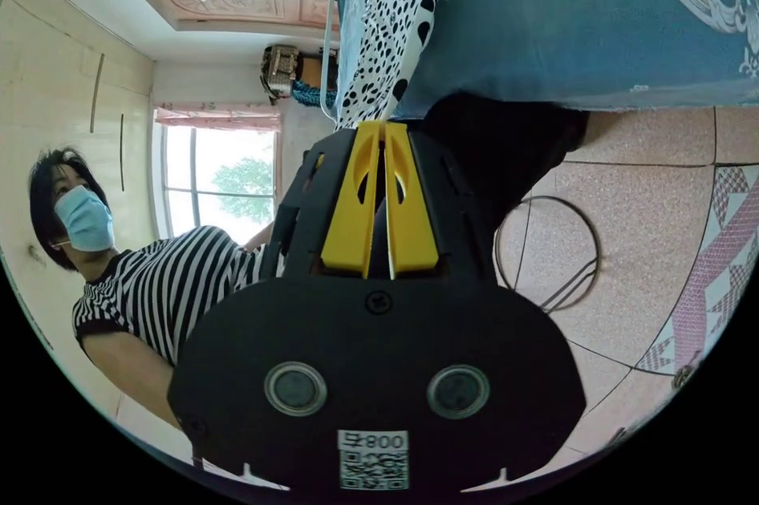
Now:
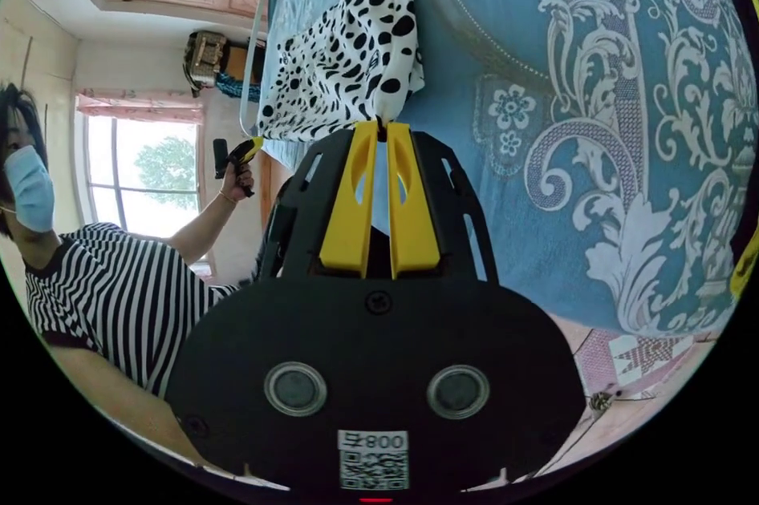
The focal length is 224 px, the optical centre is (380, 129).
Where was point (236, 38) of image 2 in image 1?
[309, 49]
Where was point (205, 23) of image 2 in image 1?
[279, 37]
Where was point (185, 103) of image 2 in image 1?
[264, 113]
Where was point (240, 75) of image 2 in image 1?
[315, 82]
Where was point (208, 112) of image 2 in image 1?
[285, 121]
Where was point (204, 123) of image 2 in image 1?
[282, 131]
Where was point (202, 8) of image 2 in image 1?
[275, 23]
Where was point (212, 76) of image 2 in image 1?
[288, 84]
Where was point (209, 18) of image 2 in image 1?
[282, 31]
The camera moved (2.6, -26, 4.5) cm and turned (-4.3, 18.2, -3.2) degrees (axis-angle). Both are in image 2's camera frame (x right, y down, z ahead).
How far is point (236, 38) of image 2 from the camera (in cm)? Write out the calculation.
Match in image 1: (309, 49)
Lens distortion: too large to triangulate
Estimated depth ≈ 241.2 cm
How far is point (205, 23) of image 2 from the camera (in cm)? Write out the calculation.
Match in image 1: (279, 37)
Lens distortion: too large to triangulate
Estimated depth ≈ 193.1 cm
